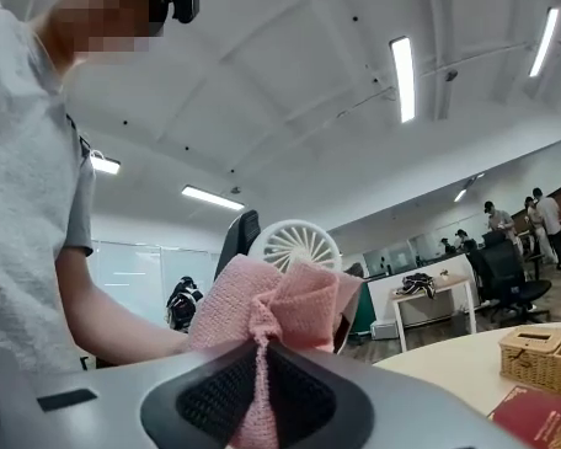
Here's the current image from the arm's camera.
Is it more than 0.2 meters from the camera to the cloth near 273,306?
Nope

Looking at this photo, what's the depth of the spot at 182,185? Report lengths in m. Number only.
3.62

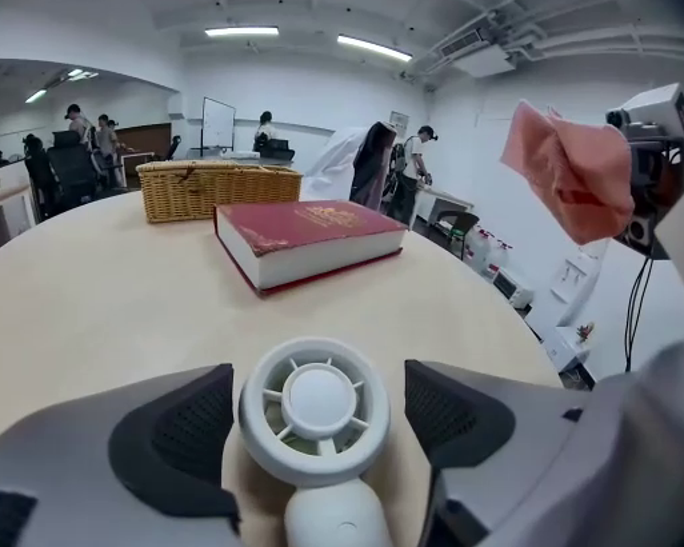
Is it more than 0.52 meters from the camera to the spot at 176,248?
Nope

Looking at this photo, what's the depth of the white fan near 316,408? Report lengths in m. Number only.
0.08

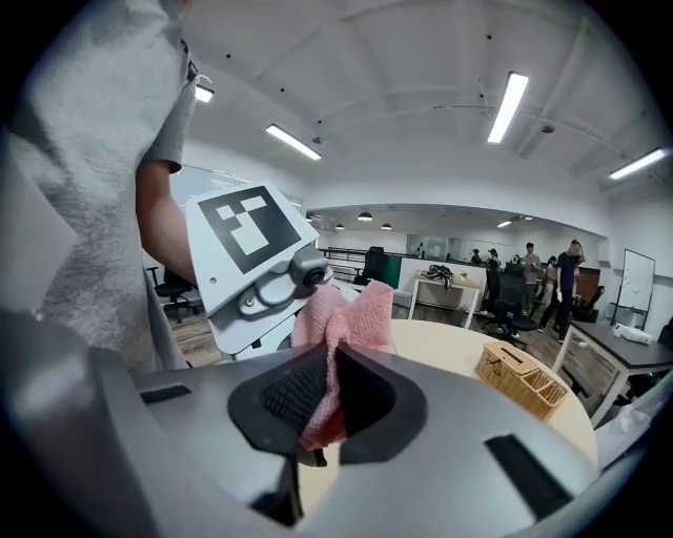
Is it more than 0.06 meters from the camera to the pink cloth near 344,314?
Yep

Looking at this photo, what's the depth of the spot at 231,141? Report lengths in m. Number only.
2.45

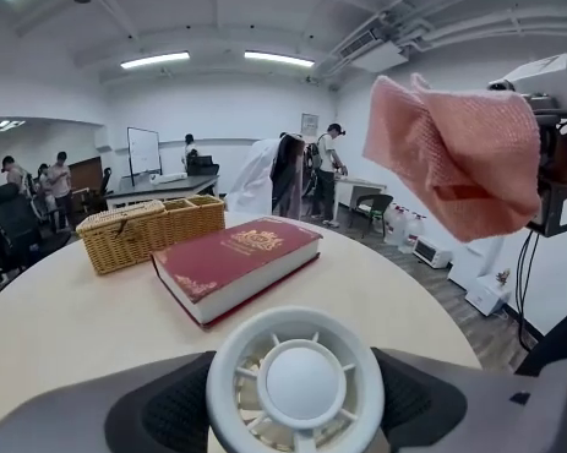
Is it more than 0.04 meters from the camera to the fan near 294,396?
Yep

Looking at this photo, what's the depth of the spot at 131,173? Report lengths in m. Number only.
3.06

